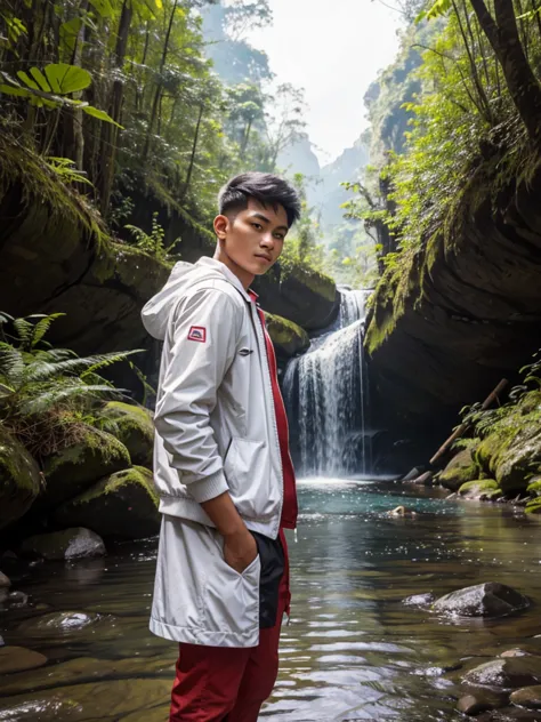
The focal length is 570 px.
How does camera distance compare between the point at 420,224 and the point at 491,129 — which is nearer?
the point at 491,129

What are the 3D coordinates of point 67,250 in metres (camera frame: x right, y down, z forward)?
(-3.21, -1.74, 9.07)

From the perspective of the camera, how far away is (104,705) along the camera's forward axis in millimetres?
2486

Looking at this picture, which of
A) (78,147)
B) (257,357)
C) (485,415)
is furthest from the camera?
(485,415)

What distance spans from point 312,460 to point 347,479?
1.48 meters

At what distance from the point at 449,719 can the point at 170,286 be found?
204 centimetres

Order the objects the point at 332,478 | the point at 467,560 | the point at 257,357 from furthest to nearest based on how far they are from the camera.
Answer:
the point at 332,478, the point at 467,560, the point at 257,357

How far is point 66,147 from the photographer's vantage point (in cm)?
973

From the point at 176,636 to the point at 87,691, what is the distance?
4.96 feet

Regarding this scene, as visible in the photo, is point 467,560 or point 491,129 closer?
point 467,560

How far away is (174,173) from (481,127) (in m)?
10.0

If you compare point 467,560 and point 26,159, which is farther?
point 26,159

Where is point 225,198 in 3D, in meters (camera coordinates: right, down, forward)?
(-0.15, -0.55, 1.93)

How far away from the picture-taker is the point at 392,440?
19.7 m

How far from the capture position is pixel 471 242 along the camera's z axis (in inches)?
401

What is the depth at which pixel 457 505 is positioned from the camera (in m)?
9.95

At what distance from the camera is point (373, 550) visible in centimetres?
617

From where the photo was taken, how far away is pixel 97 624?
366 cm

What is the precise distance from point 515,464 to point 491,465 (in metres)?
1.60

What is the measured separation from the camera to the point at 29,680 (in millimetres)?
2760

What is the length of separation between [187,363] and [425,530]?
21.5 feet

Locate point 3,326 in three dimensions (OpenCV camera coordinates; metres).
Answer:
(-4.52, -0.59, 9.71)

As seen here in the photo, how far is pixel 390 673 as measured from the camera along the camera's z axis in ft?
9.22
